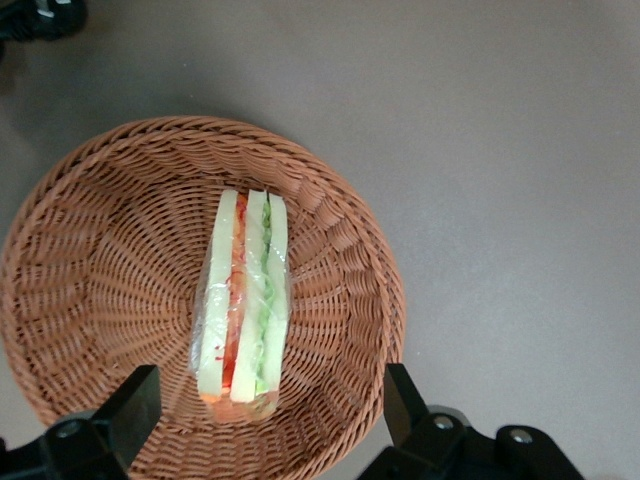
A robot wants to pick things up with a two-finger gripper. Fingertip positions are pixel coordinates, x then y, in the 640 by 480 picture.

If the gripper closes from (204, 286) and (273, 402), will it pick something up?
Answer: No

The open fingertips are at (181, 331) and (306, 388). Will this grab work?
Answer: Yes

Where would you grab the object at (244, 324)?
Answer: [[171, 344], [309, 347]]

